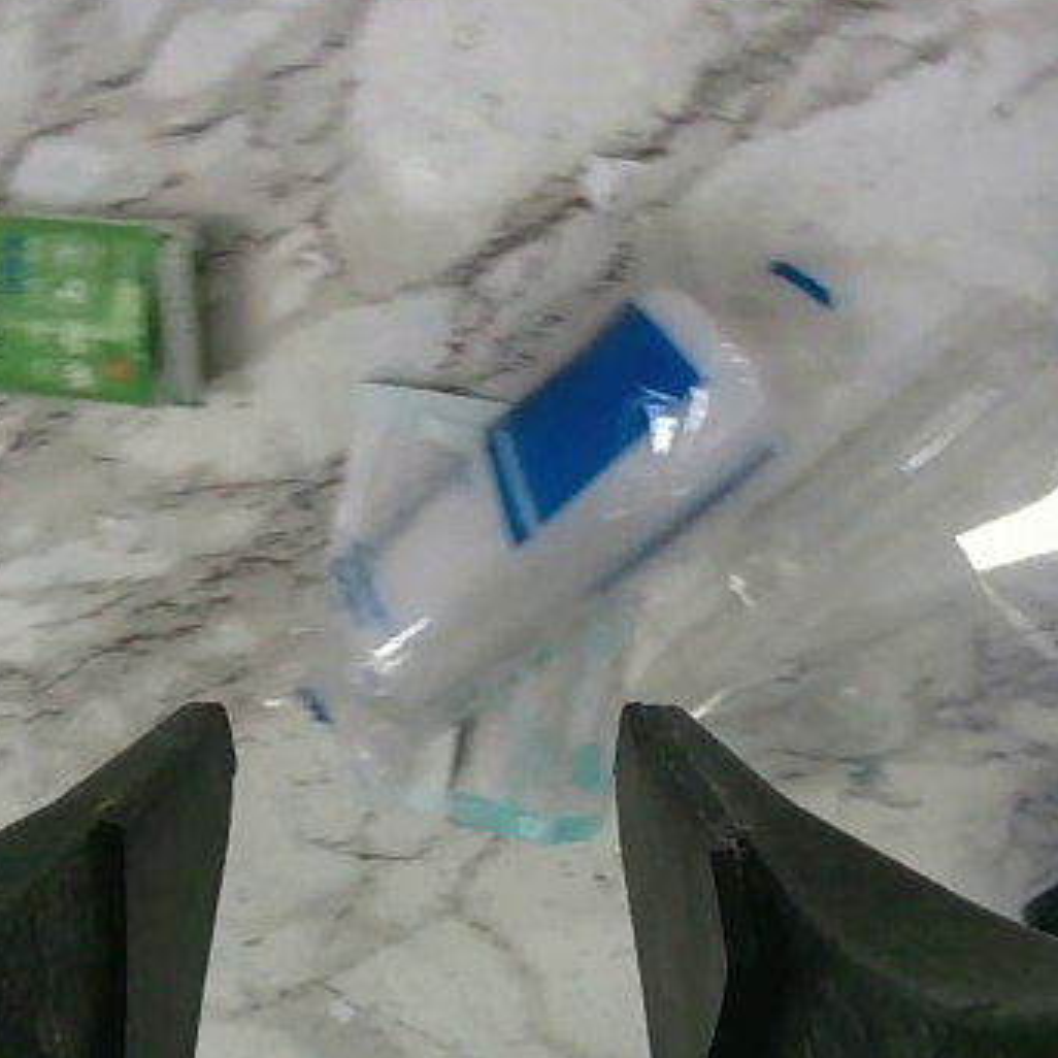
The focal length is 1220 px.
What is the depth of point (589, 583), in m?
0.20
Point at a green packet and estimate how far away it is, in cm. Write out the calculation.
Location: (10, 301)
Edge pixels: (34, 390), (45, 217)
Size in the image = sqrt((45 - 34)**2 + (390 - 217)**2) = 173 px
Real size ~ 3.1 cm
Depth = focal length * real size / size in the image = 1220 * 3.1 / 173 = 21.9 cm
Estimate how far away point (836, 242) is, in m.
0.21
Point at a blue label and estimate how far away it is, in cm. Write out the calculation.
Location: (635, 378)
Edge pixels: (502, 500), (675, 346)
Size in the image = sqrt((675 - 502)**2 + (500 - 346)**2) = 232 px
Real size ~ 3.7 cm
Depth = focal length * real size / size in the image = 1220 * 3.7 / 232 = 19.5 cm
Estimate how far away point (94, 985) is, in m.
0.10
